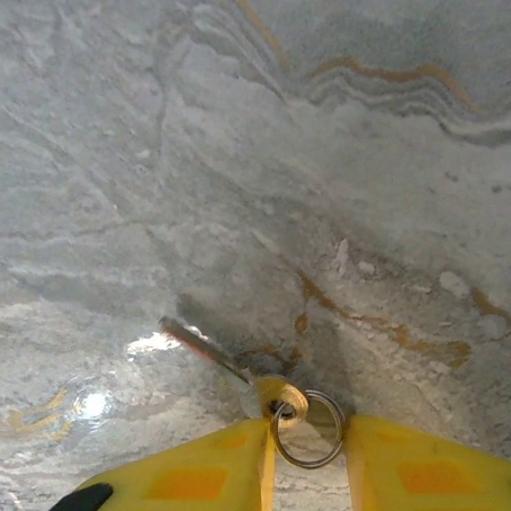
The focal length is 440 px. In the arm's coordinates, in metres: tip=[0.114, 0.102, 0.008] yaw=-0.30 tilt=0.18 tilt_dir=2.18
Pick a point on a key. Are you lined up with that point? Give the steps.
Key: pixel (262, 394)
Spot straight below the gripper: (312, 435)
Offset right in the picture: about -0.010 m
Offset up in the picture: about 0.012 m
Picture right, in the arm's axes = (cos(yaw), sin(yaw)) = (cos(-0.30), sin(-0.30)) = (0.955, -0.296)
Picture up, in the arm's axes = (-sin(yaw), cos(yaw)) = (0.296, 0.955)
Move = offset right * picture right + offset up * picture up = -0.010 * (0.955, -0.296) + 0.012 * (0.296, 0.955) = (-0.006, 0.014) m
Goal = tip + move = (0.114, 0.102) + (-0.006, 0.014) = (0.108, 0.116) m
Length of the move = sqrt((-0.006)^2 + 0.014^2) = 0.015 m
Lined up (within 0.02 m)? 0.015 < 0.02, so yes
